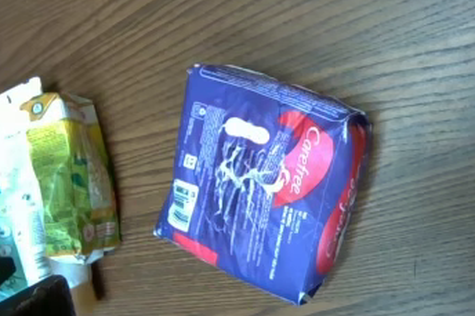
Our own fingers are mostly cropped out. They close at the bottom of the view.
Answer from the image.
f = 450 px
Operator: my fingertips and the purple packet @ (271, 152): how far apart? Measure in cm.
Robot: roughly 17.7 cm
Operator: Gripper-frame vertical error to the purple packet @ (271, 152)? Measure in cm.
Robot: down: 4.9 cm
